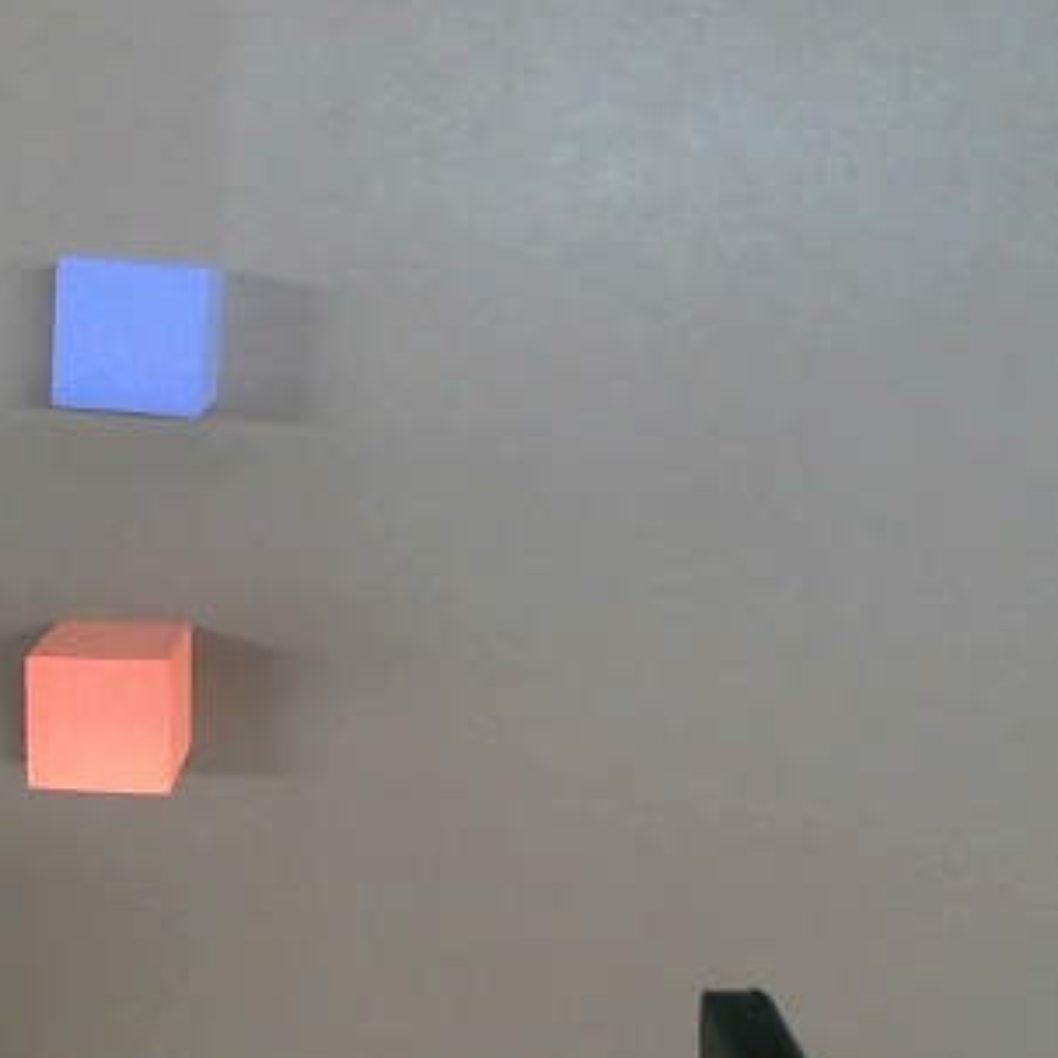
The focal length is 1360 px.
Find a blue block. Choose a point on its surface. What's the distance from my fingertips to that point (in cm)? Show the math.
Where the fingertips would meet: pixel (303, 1017), depth ≈ 16.4 cm
Blue block: pixel (141, 326), depth ≈ 54.7 cm
Forward = object depth - fingertip depth = 54.7 - 16.4 = 38.3 cm
Right of the fingertips ≈ -9.1 cm
Down from the fingertips ≈ -14.0 cm
Total distance = sqrt(forward^2 + right^2 + down^2) = sqrt(38.3^2 + (-9.1)^2 + (-14.0)^2) = 41.8 cm
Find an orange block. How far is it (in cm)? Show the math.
Pixel: (109, 679)
Edges: (108, 623), (108, 790)
Span in the image = 790 - 623 = 167 px
Real span ≈ 7.5 cm
Depth = focal length * real span / span in the image = 1360 * 7.5 / 167 = 61.1 cm
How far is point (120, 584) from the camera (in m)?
0.631
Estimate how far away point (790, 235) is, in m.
0.595
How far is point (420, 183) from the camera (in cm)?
59.3
